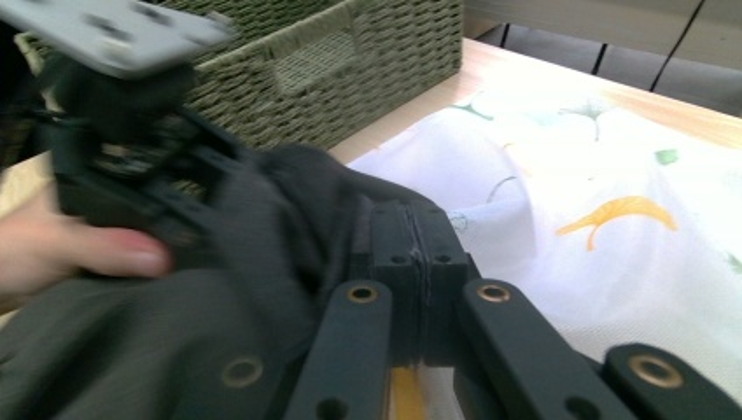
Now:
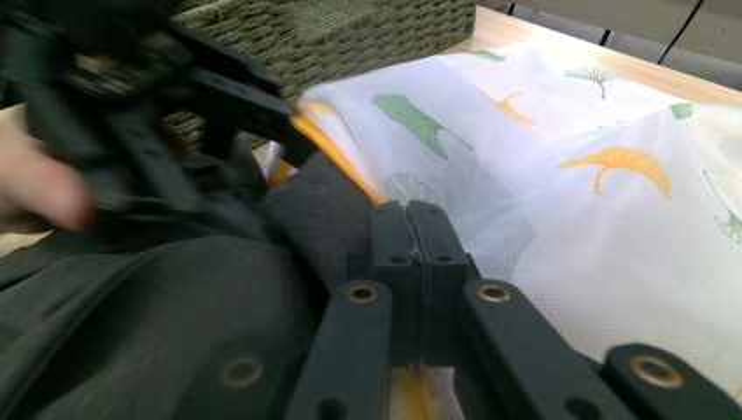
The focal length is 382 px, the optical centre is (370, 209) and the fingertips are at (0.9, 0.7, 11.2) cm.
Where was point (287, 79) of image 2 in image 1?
[271, 133]
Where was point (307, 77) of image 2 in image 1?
[291, 129]
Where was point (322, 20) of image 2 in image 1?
[304, 72]
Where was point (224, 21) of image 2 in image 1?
[201, 86]
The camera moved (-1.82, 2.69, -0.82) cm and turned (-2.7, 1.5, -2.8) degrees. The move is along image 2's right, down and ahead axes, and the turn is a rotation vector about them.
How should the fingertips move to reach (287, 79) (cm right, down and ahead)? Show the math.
Match in image 1: (271, 133)
Lens distortion: small
Corrected for the turn = (271, 133) rotated by (2.7, -1.5, 2.8) degrees = (263, 108)
Shift in y = 108 - 79 = 29 px
Pixels from centre = 108 - 209 = -101 px
Depth = (focal length * move down - pixels from centre * move ahead) / shift = (382 * 2.69 - (-101) * (-0.82)) / 29 = (1027.58 - 82.82) / 29 = 944.76 / 29 = 32.6 cm
Right of the camera = (x - centre x) * depth / focal length = (287 - 370) * 32.6 / 382 = -7.1 cm
Down from the camera = (y - centre y) * depth / focal length = (79 - 209) * 32.6 / 382 = -11.1 cm
From the fingertips = (right, down, depth) - fingertips = (-7.1, -11.1, 32.6) - (0.9, 0.7, 11.2) = (-8.0, -11.8, 21.4) cm
Between the fingers? no
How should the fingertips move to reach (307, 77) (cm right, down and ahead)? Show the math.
Match in image 1: (291, 129)
Lens distortion: small
Corrected for the turn = (291, 129) rotated by (2.7, -1.5, 2.8) degrees = (284, 105)
Shift in y = 105 - 77 = 28 px
Pixels from centre = 105 - 209 = -104 px
Depth = (focal length * move down - pixels from centre * move ahead) / shift = (382 * 2.69 - (-104) * (-0.82)) / 28 = (1027.58 - 85.28) / 28 = 942.3 / 28 = 33.7 cm
Right of the camera = (x - centre x) * depth / focal length = (307 - 370) * 33.7 / 382 = -5.6 cm
Down from the camera = (y - centre y) * depth / focal length = (77 - 209) * 33.7 / 382 = -11.6 cm
From the fingertips = (right, down, depth) - fingertips = (-5.6, -11.6, 33.7) - (0.9, 0.7, 11.2) = (-6.5, -12.3, 22.5) cm
Between the fingers? no
